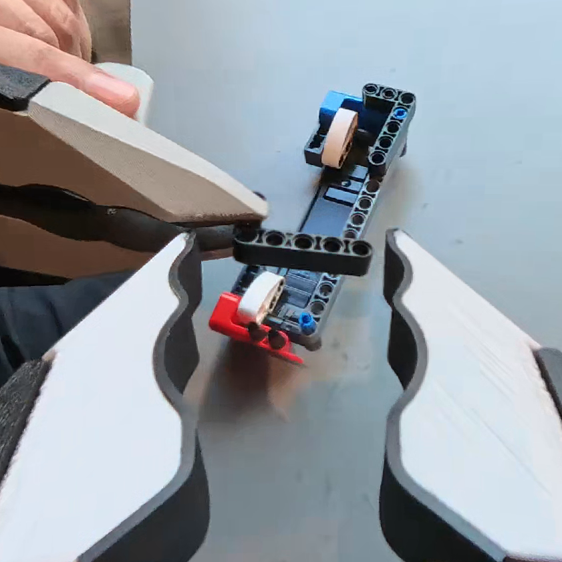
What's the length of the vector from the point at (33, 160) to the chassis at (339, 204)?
11.6cm
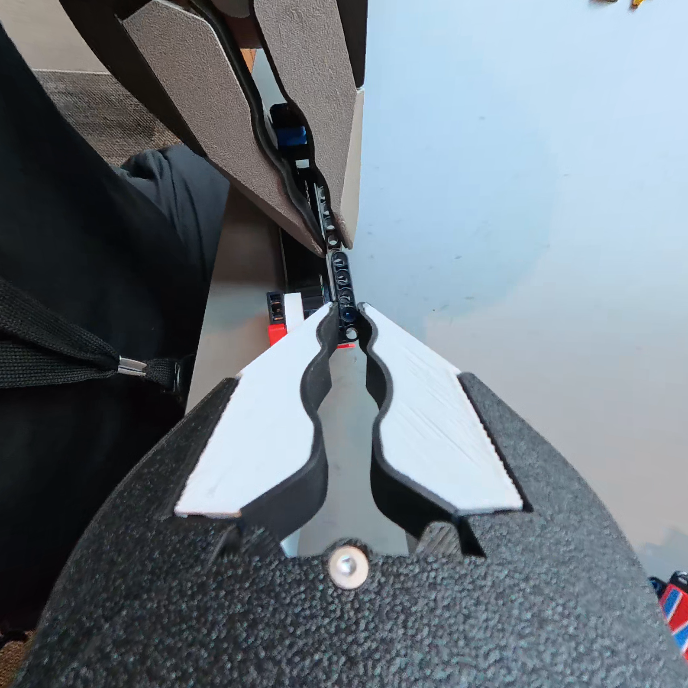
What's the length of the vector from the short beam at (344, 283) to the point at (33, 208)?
14.9cm
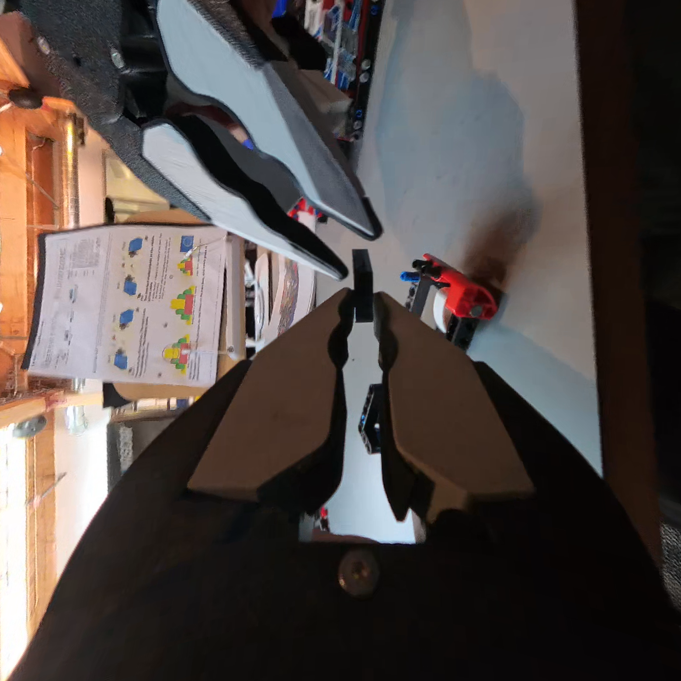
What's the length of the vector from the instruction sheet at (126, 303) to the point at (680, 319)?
73.7cm
